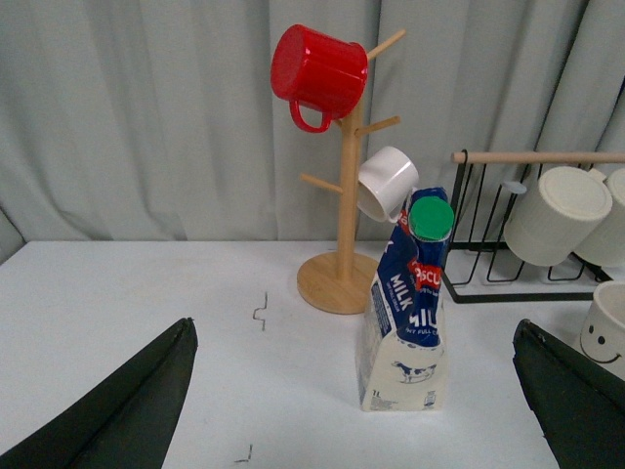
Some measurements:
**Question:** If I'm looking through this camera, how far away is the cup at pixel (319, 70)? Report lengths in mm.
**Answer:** 341 mm.

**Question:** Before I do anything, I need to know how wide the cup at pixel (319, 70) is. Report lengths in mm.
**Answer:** 88 mm.

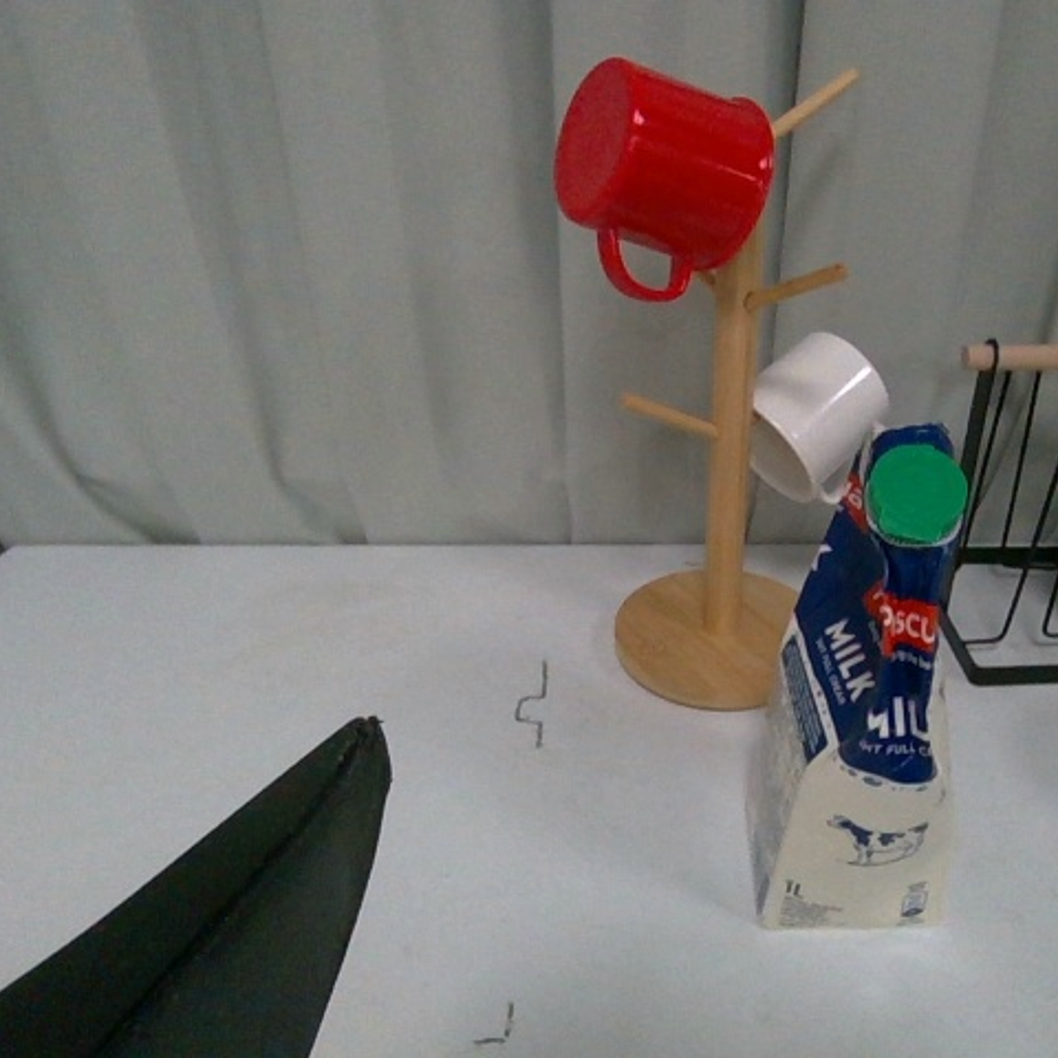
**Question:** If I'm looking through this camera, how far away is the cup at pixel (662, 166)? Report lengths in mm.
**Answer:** 341 mm.

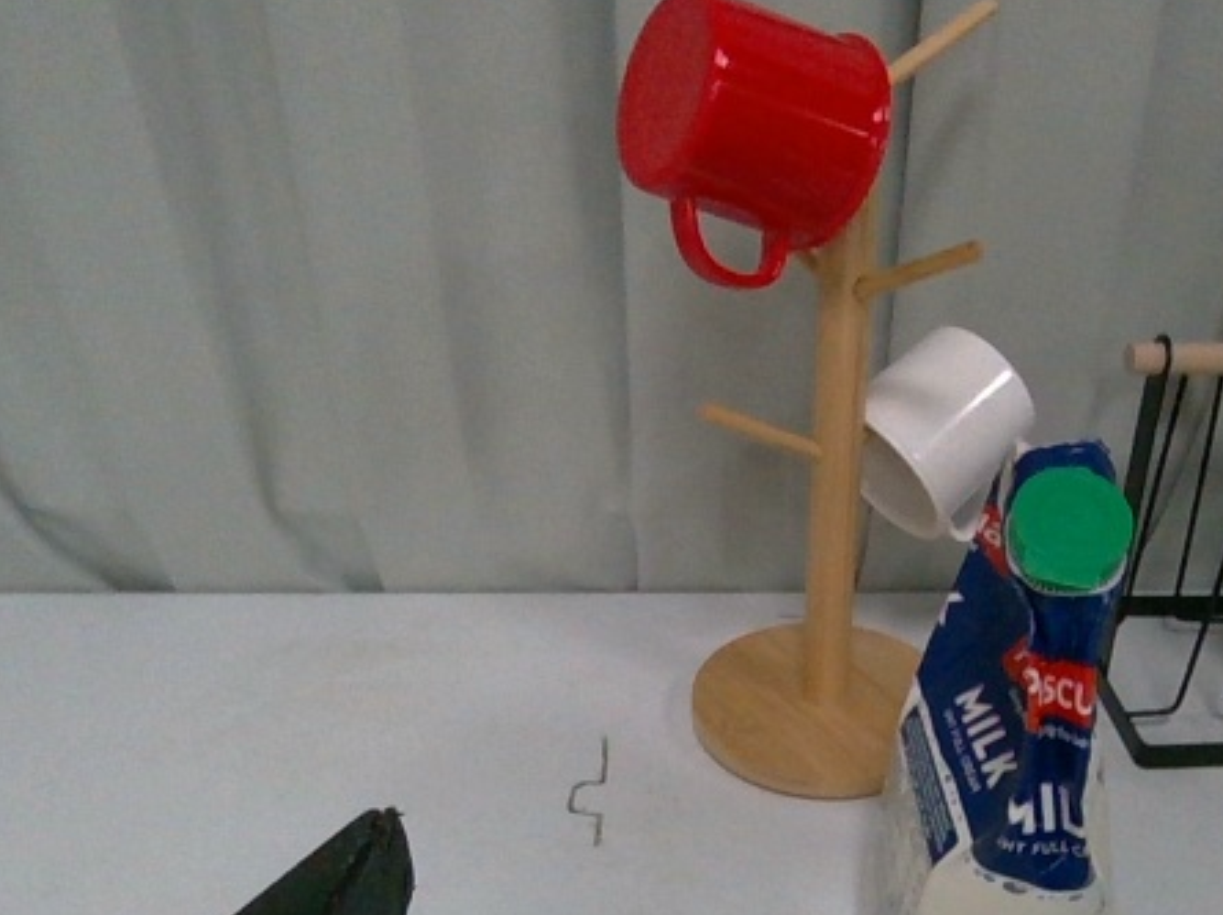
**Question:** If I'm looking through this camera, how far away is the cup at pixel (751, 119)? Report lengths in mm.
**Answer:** 340 mm.

